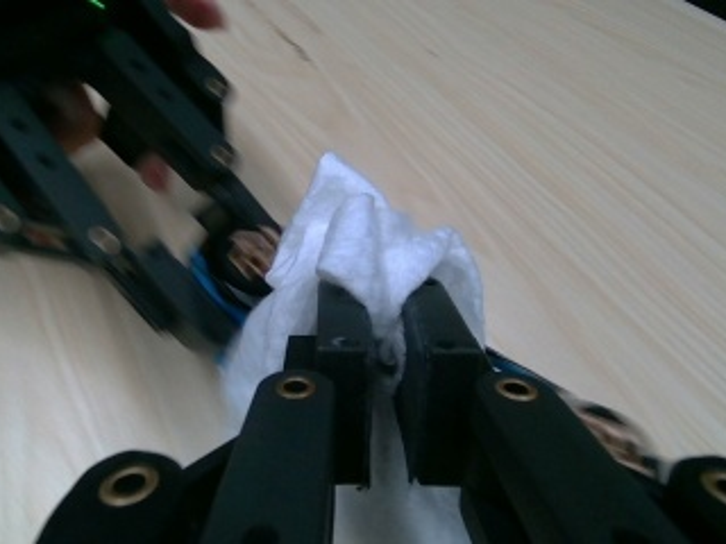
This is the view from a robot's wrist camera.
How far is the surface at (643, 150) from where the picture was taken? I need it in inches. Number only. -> 11.4
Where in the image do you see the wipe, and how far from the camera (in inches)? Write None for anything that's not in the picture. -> (368, 255), 3.5in
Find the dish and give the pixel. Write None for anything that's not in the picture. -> None
